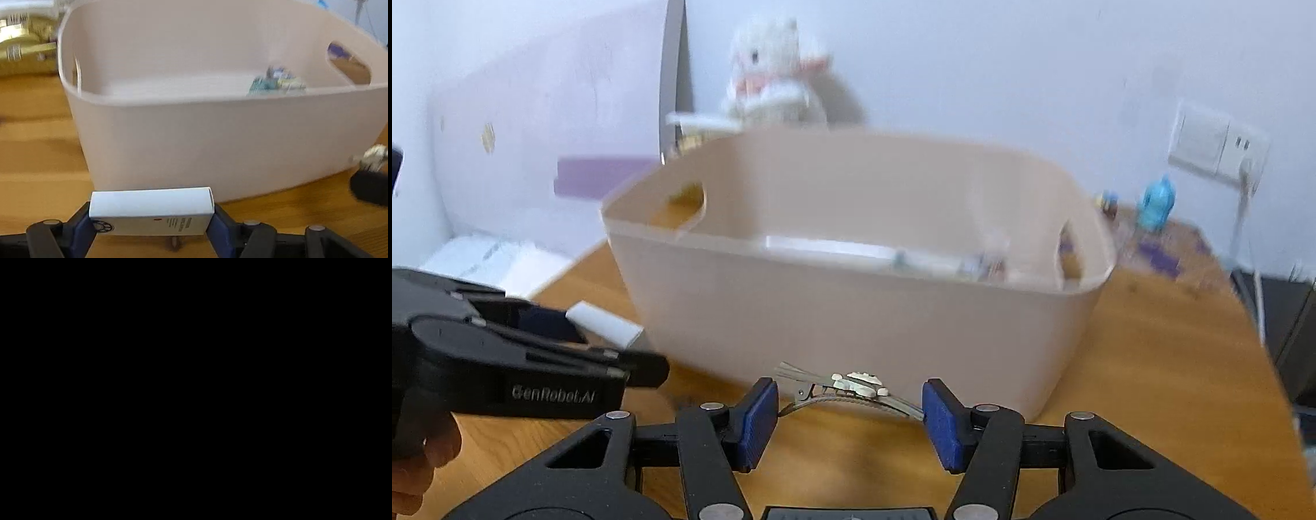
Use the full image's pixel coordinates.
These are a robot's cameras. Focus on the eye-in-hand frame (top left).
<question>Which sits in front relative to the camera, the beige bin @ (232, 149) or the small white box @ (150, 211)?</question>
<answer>The small white box, by the look of it.</answer>
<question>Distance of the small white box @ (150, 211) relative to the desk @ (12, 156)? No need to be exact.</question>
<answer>I get 0.20 meters.</answer>
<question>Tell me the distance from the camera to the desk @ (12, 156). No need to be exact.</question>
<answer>Depth: 0.27 meters.</answer>
